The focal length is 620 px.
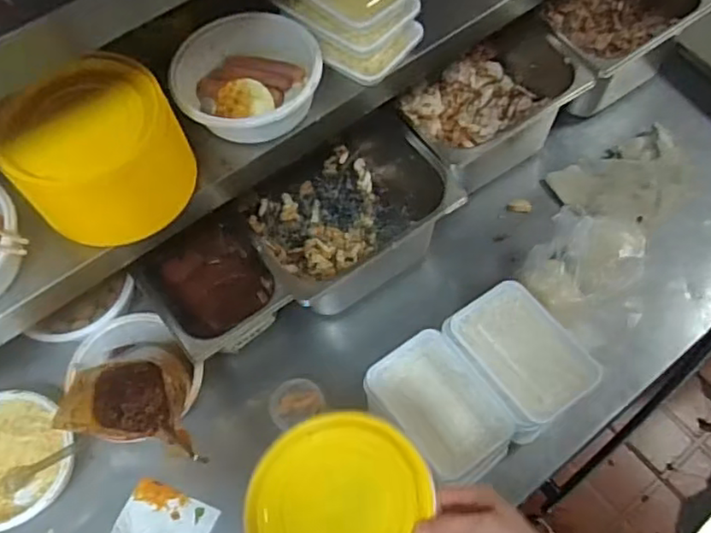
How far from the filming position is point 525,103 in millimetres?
1003

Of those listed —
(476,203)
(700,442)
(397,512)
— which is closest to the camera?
(397,512)

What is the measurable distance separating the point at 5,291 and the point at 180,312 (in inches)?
9.05

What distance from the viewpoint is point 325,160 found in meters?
1.030

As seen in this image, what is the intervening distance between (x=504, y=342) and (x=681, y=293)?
35.7 centimetres

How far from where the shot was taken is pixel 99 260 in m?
0.710

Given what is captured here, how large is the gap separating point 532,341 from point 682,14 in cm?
62.4

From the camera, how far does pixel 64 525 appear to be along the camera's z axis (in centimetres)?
78.8

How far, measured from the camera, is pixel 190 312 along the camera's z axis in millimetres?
866

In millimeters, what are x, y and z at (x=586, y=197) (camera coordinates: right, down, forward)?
(360, -106, 956)

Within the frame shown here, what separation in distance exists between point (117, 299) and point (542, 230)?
0.613 meters

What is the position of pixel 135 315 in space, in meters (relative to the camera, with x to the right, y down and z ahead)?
(-0.301, 0.070, 0.883)

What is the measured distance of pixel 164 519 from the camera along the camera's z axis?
779 mm

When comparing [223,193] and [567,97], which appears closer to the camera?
[223,193]

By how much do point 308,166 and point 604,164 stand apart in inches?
18.74

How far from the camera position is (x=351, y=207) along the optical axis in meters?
0.991

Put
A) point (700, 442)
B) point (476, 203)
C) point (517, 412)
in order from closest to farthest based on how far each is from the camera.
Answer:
point (517, 412) → point (476, 203) → point (700, 442)

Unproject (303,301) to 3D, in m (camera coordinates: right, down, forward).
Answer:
(-0.062, 0.044, 0.773)

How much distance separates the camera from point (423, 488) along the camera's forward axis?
0.537 metres

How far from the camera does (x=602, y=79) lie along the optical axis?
3.168 ft

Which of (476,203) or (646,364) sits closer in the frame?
(646,364)

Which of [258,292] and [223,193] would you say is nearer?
[223,193]

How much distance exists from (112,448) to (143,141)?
43.8 cm
